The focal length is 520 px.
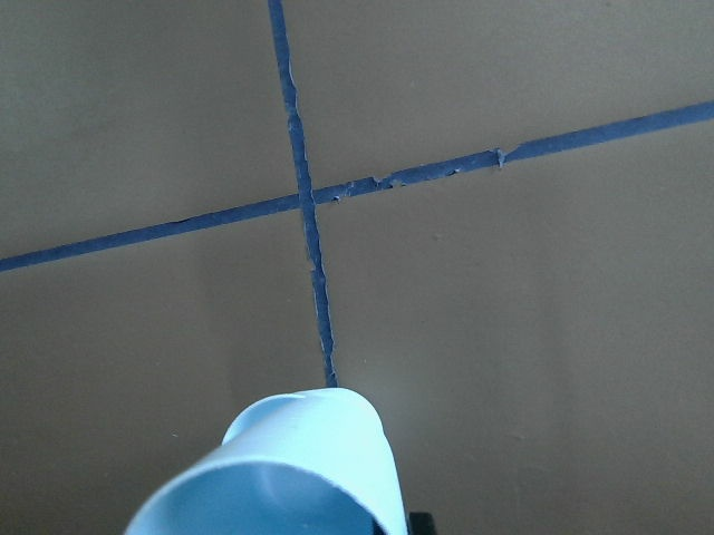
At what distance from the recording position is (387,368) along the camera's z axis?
1.059 ft

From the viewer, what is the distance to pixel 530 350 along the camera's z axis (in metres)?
0.302

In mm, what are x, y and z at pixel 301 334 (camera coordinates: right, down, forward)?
(-37, 45, 338)

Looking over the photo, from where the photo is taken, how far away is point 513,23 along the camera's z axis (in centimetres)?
31.4

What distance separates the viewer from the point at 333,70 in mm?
342

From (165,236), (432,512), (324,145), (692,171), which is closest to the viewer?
(692,171)

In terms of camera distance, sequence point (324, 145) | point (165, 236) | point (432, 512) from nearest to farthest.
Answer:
1. point (432, 512)
2. point (324, 145)
3. point (165, 236)

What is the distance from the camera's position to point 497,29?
31.6 centimetres

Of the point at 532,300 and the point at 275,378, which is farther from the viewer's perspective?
the point at 275,378

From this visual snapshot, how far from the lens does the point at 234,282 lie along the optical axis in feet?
1.156

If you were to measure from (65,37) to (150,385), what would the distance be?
0.911 feet

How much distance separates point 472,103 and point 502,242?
0.289ft

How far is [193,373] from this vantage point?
357 millimetres

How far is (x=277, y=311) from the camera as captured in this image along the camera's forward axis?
13.51 inches

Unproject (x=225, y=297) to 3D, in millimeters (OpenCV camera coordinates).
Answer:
(-91, 21, 354)

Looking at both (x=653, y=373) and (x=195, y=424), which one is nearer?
(x=653, y=373)

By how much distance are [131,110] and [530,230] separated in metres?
0.296

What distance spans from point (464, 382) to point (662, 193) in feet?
0.509

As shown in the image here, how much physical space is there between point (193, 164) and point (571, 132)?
0.250m

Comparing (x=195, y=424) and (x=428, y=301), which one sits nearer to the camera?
(x=428, y=301)

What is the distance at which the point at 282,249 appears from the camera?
0.344m

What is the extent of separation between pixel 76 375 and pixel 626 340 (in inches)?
14.70

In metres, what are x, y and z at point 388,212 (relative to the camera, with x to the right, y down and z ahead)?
(0.019, -0.034, 0.327)
